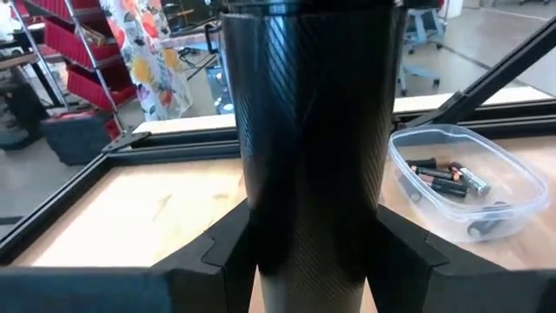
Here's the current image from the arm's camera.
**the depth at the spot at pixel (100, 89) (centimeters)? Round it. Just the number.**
208

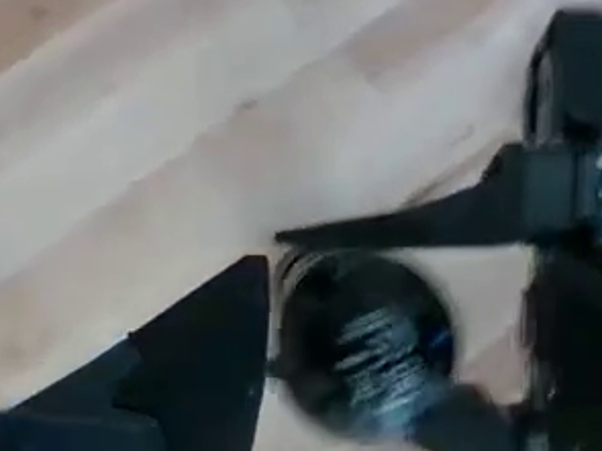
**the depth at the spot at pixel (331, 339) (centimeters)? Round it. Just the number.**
17

